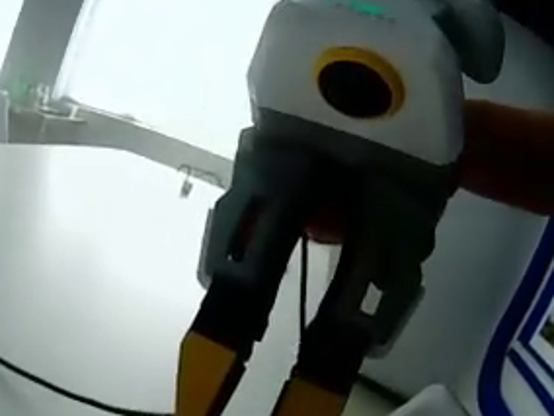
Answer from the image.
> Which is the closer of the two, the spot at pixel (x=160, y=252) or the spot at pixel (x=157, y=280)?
Of the spot at pixel (x=160, y=252) and the spot at pixel (x=157, y=280), the one in front from the camera's view is the spot at pixel (x=157, y=280).
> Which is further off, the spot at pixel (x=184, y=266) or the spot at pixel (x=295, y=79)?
Of the spot at pixel (x=184, y=266) and the spot at pixel (x=295, y=79), the one with the larger depth is the spot at pixel (x=184, y=266).
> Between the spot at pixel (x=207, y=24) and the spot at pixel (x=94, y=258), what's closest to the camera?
Between the spot at pixel (x=207, y=24) and the spot at pixel (x=94, y=258), the one closer to the camera is the spot at pixel (x=94, y=258).
